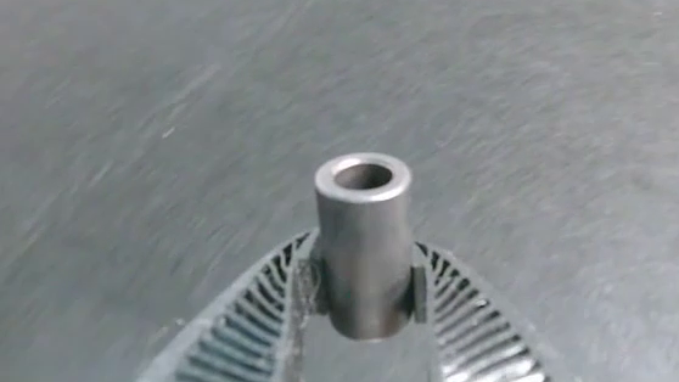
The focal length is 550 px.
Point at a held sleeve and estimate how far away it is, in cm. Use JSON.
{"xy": [360, 223], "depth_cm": 10.8}
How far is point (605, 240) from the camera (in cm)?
25.2
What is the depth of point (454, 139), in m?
0.28
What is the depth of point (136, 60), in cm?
29.9
